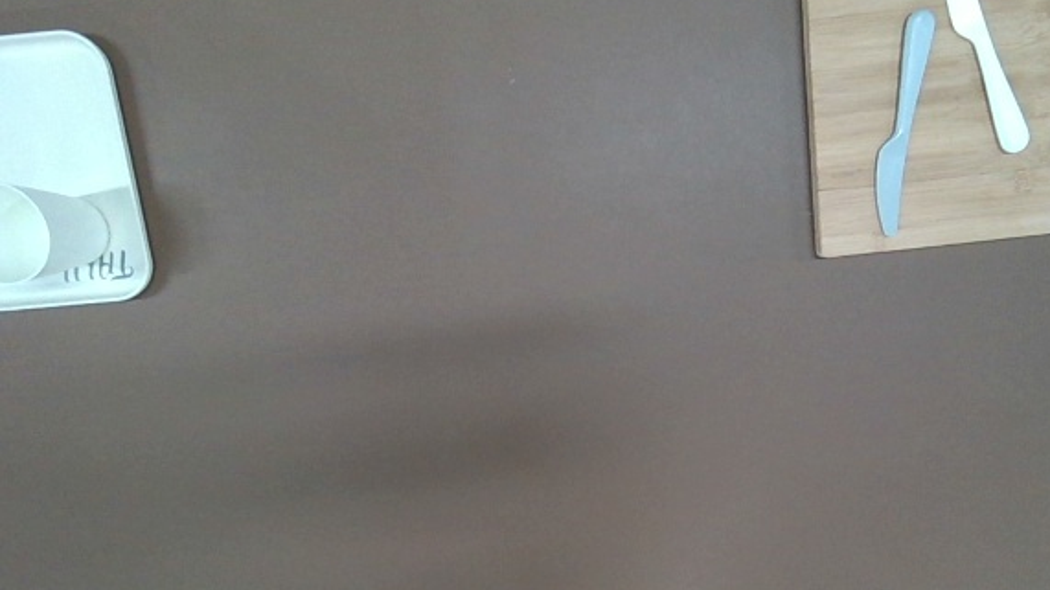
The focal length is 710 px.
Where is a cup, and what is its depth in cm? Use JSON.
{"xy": [50, 230], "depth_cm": 53.2}
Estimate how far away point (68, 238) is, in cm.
55.8
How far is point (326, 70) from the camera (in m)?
0.58
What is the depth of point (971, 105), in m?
0.57
